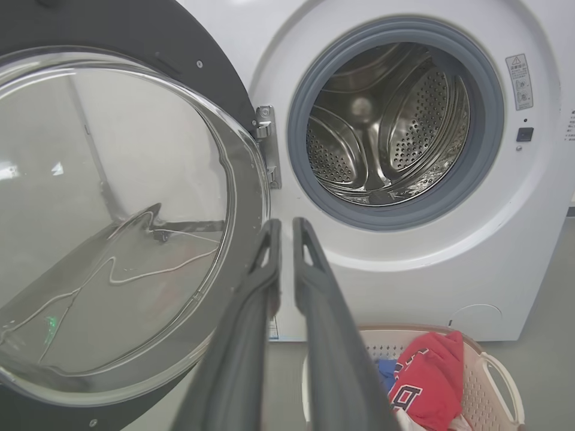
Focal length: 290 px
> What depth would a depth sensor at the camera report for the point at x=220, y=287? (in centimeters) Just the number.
39.0
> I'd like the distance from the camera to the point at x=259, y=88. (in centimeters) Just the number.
46.4
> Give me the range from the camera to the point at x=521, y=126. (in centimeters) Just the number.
43.7
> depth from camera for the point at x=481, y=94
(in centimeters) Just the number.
42.4
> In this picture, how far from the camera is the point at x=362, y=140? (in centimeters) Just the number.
84.9
